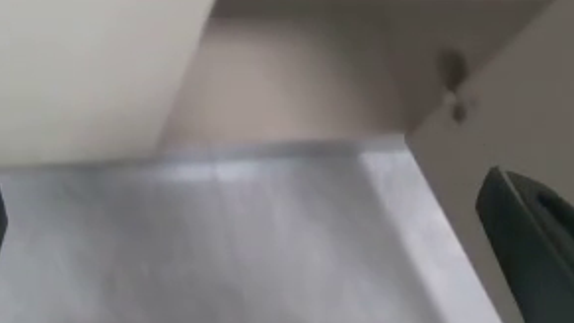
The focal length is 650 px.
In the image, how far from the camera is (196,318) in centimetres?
82.7

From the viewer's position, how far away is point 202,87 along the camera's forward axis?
852mm

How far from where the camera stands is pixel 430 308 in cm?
97.1

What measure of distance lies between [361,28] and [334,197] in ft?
0.841

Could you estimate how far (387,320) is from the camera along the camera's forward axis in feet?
3.066

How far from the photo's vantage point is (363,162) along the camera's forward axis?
3.480 ft

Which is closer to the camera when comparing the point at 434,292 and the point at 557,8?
the point at 557,8

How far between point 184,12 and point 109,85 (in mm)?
123

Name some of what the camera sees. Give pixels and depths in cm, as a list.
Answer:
- grey floor (158, 235): 86.3 cm

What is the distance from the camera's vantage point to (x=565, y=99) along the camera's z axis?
75.8 cm

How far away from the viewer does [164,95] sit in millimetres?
690

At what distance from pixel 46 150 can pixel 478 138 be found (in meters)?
0.537

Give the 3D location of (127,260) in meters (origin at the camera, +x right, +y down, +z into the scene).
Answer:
(-0.213, 0.132, 0.828)

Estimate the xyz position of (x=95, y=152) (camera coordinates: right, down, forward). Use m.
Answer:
(-0.232, -0.011, 0.761)

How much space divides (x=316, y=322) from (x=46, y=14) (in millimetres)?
554

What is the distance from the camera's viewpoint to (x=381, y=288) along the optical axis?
957mm

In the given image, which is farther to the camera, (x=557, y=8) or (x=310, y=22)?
(x=310, y=22)
